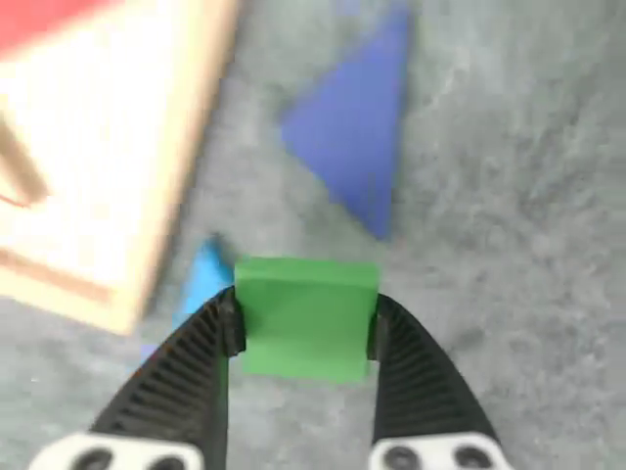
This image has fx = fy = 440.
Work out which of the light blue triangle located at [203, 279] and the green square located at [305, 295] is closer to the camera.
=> The green square.
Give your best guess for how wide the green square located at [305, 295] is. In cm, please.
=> 3.6 cm.
